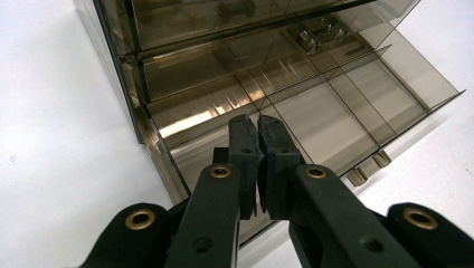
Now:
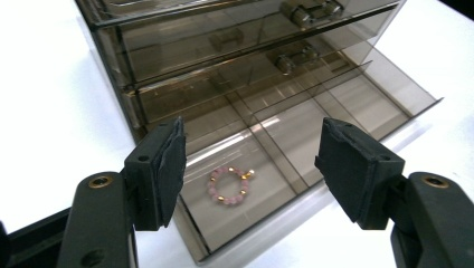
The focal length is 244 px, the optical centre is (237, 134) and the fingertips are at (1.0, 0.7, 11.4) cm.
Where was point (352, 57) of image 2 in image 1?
[369, 40]
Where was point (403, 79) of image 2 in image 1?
[422, 66]
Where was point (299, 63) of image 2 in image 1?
[322, 41]
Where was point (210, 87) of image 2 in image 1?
[218, 63]
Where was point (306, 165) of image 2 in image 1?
[321, 155]
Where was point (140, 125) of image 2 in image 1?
[140, 104]
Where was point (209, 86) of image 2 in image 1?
[217, 62]
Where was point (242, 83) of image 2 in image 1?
[257, 60]
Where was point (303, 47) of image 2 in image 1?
[329, 23]
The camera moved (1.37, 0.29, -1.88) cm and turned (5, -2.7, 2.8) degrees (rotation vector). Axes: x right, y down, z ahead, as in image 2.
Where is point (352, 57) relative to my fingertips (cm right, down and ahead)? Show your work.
In image 1: (369, 40)
Lens distortion: small
Without the rotation = (369, 40) rotated by (-5, 2.7, -2.8) degrees = (376, 55)
Shift in x = 376 - 352 = 24 px
Pixels from centre = 376 - 237 = 139 px
Depth = (focal length * move right - pixels from centre * move ahead) / shift = (244 * 1.37 - 139 * (-1.88)) / 24 = (334.28 - (-261.32)) / 24 = 595.6 / 24 = 24.8 cm
Right of the camera ≈ 11.9 cm
Down from the camera ≈ -7.9 cm
From the fingertips = (right, down, depth) - fingertips = (11.9, -7.9, 24.8) - (1.0, 0.7, 11.4) = (10.9, -8.6, 13.4) cm
Between the fingers? no
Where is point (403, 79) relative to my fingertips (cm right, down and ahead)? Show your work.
In image 1: (422, 66)
Lens distortion: small
Without the rotation = (422, 66) rotated by (-5, 2.7, -2.8) degrees = (433, 77)
Shift in x = 433 - 403 = 30 px
Pixels from centre = 433 - 237 = 196 px
Depth = (focal length * move right - pixels from centre * move ahead) / shift = (244 * 1.37 - 196 * (-1.88)) / 30 = (334.28 - (-368.48)) / 30 = 702.76 / 30 = 23.4 cm
Right of the camera ≈ 16.1 cm
Down from the camera ≈ -5.3 cm
From the fingertips = (right, down, depth) - fingertips = (16.1, -5.3, 23.4) - (1.0, 0.7, 11.4) = (15.1, -6.0, 12.0) cm
Between the fingers? no
